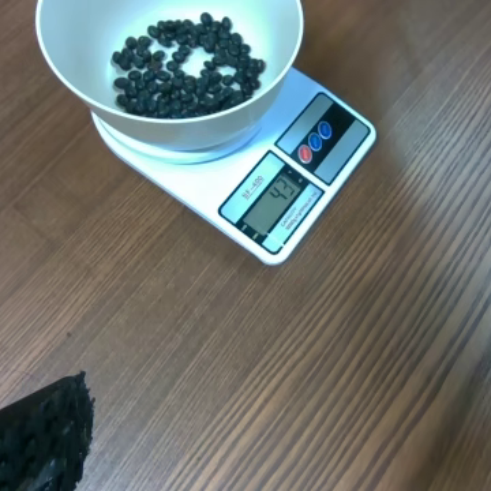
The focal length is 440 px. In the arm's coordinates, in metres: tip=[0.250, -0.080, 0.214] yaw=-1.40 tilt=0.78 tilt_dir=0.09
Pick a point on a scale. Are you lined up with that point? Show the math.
Scale: pixel (340, 152)
Where the gripper would land if lowered straight down: (276, 395)
Error right in the image ≈ 0.046 m
Error up in the image ≈ 0.190 m
Image right, in the arm's axes = (cos(yaw), sin(yaw)) = (cos(-1.40), sin(-1.40)) = (0.170, -0.985)
Image up, in the arm's axes = (-sin(yaw), cos(yaw)) = (0.985, 0.170)
Move = error right × image right + error up × image up = 0.046 × (0.170, -0.985) + 0.190 × (0.985, 0.170) = (0.195, -0.013) m
Target = tip + move = (0.250, -0.080) + (0.195, -0.013) = (0.445, -0.093) m
Length of the move = √(0.195² + (-0.013)²) = 0.195 m
Lined up (within 0.02 m)? 0.195 ≥ 0.02, so no
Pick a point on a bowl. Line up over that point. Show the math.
Bowl: pixel (198, 126)
Where the gripper would land if lowered straight down: (276, 395)
Error right in the image ≈ -0.054 m
Error up in the image ≈ 0.153 m
Image right, in the arm's axes = (cos(yaw), sin(yaw)) = (cos(-1.40), sin(-1.40)) = (0.170, -0.985)
Image up, in the arm's axes = (-sin(yaw), cos(yaw)) = (0.985, 0.170)
Move = error right × image right + error up × image up = -0.054 × (0.170, -0.985) + 0.153 × (0.985, 0.170) = (0.142, 0.079) m
Target = tip + move = (0.250, -0.080) + (0.142, 0.079) = (0.392, -0.001) m
Length of the move = √(0.142² + 0.079²) = 0.162 m
Lined up to begin with (within 0.02 m)? 0.162 ≥ 0.02, so no
